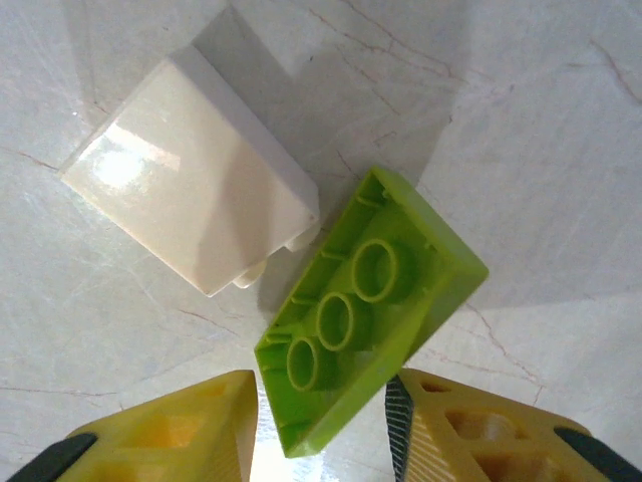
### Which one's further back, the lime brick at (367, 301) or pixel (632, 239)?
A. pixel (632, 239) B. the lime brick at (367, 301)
A

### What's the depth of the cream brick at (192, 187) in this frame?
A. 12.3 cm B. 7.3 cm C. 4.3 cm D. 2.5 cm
B

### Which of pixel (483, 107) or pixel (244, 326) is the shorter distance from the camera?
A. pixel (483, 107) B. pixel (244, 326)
A

